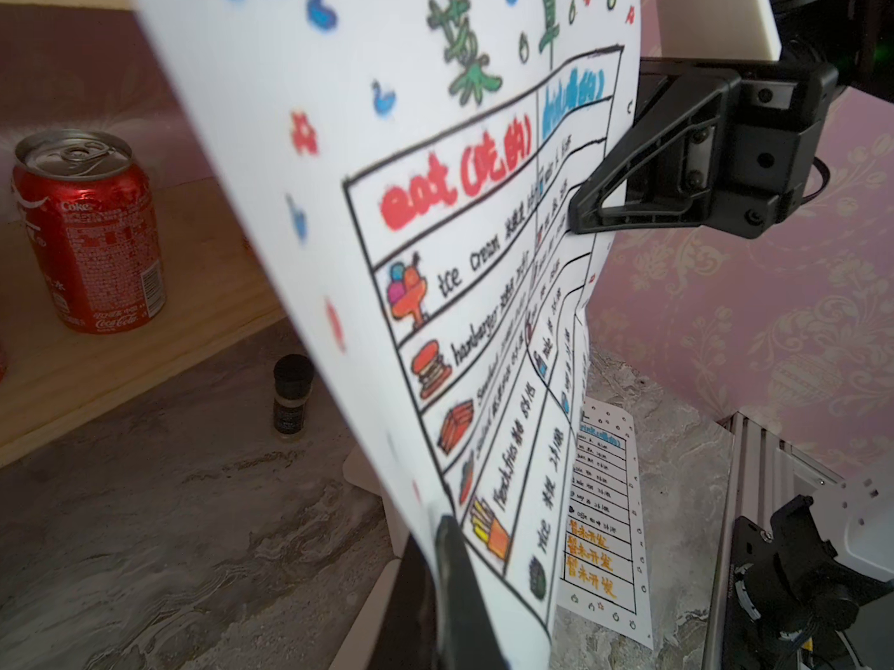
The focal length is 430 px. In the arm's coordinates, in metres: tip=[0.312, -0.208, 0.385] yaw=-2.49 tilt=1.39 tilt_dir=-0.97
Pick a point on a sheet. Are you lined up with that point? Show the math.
Sheet: at (399, 68)
Where the gripper would land if lowered straight down: (436, 535)
Gap right in the picture ≈ -0.026 m
Gap up in the picture ≈ 0.035 m
Picture right, in the arm's axes = (cos(yaw), sin(yaw)) = (cos(-2.49), sin(-2.49)) = (-0.795, -0.606)
Picture up, in the arm's axes = (-sin(yaw), cos(yaw)) = (0.606, -0.795)
Move = gap right · picture right + gap up · picture up = -0.026 · (-0.795, -0.606) + 0.035 · (0.606, -0.795) = (0.042, -0.012) m
New position = tip + move = (0.312, -0.208) + (0.042, -0.012) = (0.354, -0.220) m
Length of the move = √(0.042² + (-0.012)²) = 0.044 m
Lined up (within 0.02 m)? 0.044 ≥ 0.02, so no
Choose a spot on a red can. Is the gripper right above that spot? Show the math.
Red can: at (82, 187)
Where the gripper would land if lowered straight down: (436, 535)
Gap right in the picture ≈ -0.184 m
Gap up in the picture ≈ 0.172 m
Picture right, in the arm's axes = (cos(yaw), sin(yaw)) = (cos(-2.49), sin(-2.49)) = (-0.795, -0.606)
Picture up, in the arm's axes = (-sin(yaw), cos(yaw)) = (0.606, -0.795)
Move = gap right · picture right + gap up · picture up = -0.184 · (-0.795, -0.606) + 0.172 · (0.606, -0.795) = (0.251, -0.025) m
New position = tip + move = (0.312, -0.208) + (0.251, -0.025) = (0.563, -0.233) m
Length of the move = √(0.251² + (-0.025)²) = 0.252 m
Lined up (within 0.02 m)? 0.252 ≥ 0.02, so no
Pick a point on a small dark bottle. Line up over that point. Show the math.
Small dark bottle: at (294, 399)
Where the gripper would land if lowered straight down: (436, 535)
Gap right in the picture ≈ -0.080 m
Gap up in the picture ≈ 0.253 m
Picture right, in the arm's axes = (cos(yaw), sin(yaw)) = (cos(-2.49), sin(-2.49)) = (-0.795, -0.606)
Picture up, in the arm's axes = (-sin(yaw), cos(yaw)) = (0.606, -0.795)
Move = gap right · picture right + gap up · picture up = -0.080 · (-0.795, -0.606) + 0.253 · (0.606, -0.795) = (0.217, -0.153) m
New position = tip + move = (0.312, -0.208) + (0.217, -0.153) = (0.529, -0.361) m
Length of the move = √(0.217² + (-0.153)²) = 0.266 m
Lined up to begin with (within 0.02 m)? 0.266 ≥ 0.02, so no
